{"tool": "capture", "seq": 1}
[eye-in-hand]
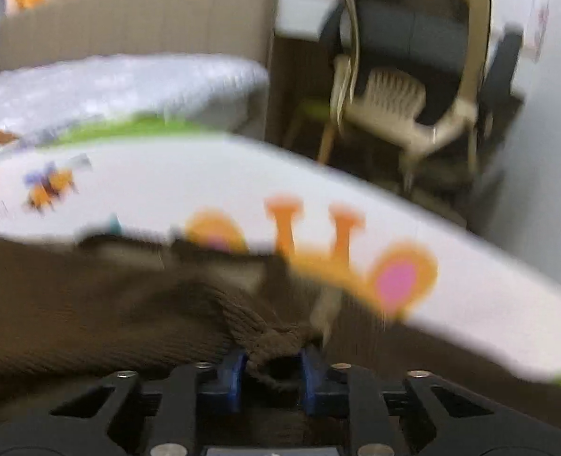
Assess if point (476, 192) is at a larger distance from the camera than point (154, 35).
yes
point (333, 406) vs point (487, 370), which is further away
point (487, 370)
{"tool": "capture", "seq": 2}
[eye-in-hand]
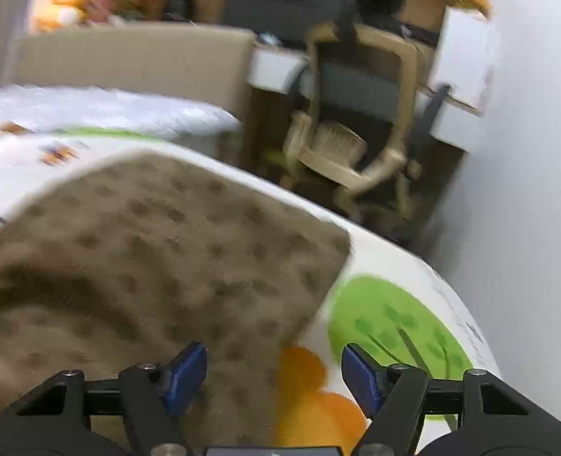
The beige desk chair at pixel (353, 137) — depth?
111.7 centimeters
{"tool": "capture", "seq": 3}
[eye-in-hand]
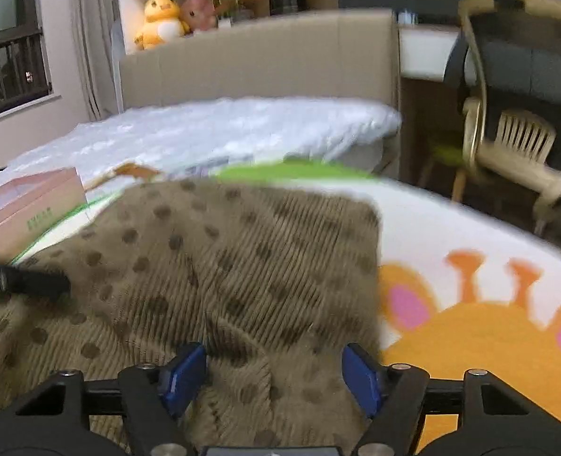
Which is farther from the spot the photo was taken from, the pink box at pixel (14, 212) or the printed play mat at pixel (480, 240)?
the pink box
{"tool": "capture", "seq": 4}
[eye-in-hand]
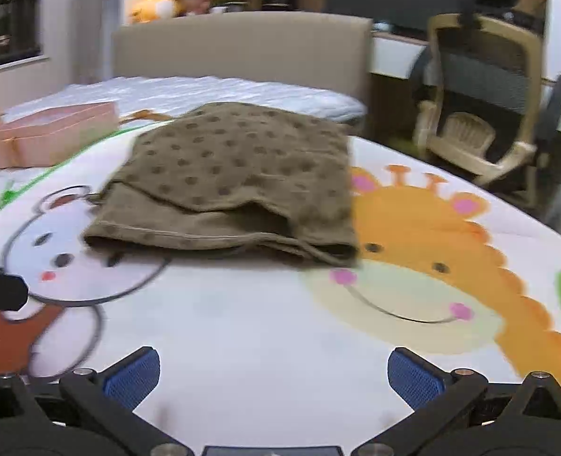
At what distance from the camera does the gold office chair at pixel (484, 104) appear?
105.3 centimeters
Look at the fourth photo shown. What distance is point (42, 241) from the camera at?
26.8 centimeters
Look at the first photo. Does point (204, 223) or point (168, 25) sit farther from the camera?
point (168, 25)
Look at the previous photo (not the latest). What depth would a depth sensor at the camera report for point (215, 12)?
171.5 centimeters
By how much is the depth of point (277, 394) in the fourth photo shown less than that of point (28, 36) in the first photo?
101.6 centimeters
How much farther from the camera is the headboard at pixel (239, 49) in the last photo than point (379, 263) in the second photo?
106.6 centimeters
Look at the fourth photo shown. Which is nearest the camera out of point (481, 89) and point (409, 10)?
point (481, 89)
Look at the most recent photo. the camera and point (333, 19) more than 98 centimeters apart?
yes
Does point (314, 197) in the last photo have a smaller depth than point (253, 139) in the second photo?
yes
